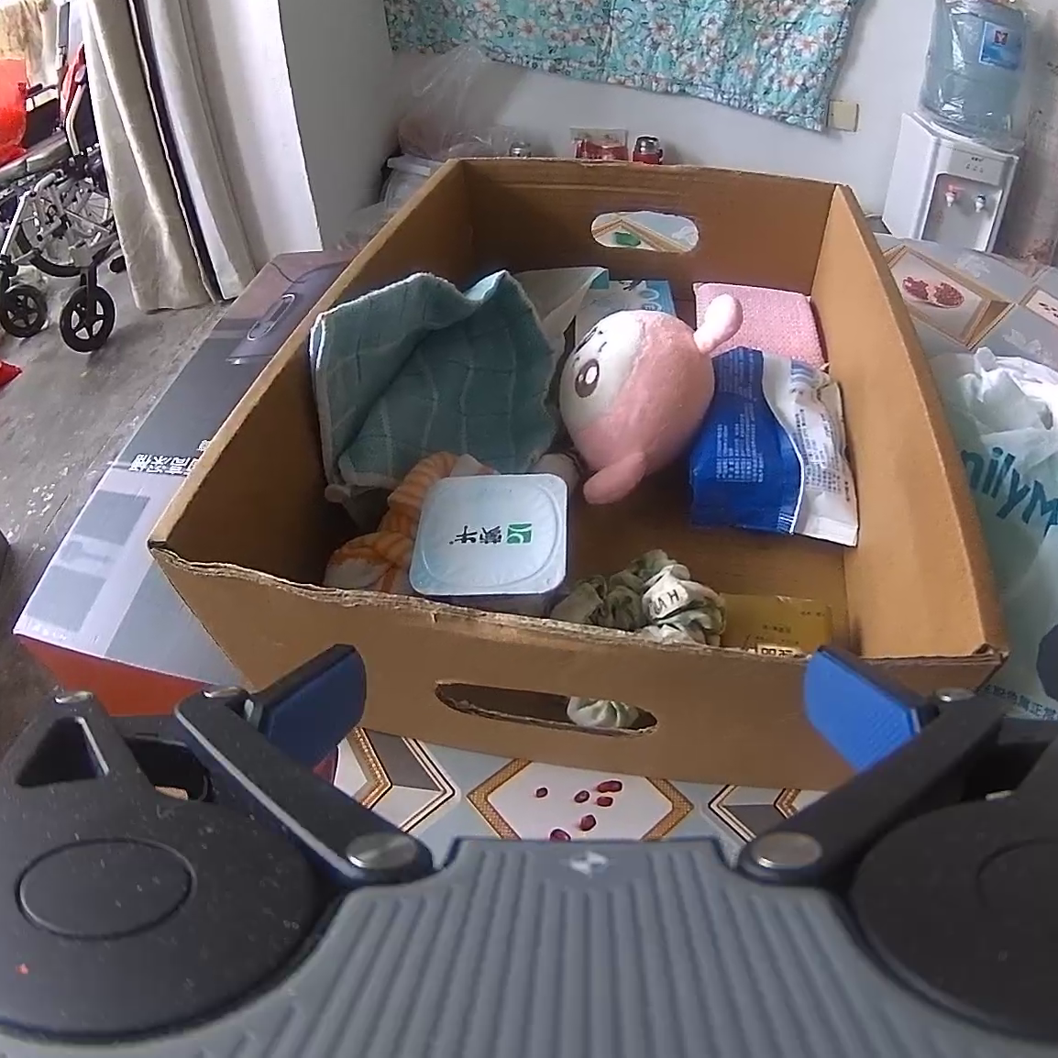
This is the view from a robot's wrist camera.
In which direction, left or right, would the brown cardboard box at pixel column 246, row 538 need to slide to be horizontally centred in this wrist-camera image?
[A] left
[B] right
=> B
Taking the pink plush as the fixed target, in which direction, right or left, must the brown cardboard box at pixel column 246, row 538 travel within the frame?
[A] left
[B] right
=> B
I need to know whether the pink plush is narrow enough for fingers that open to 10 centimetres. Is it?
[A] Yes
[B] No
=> A
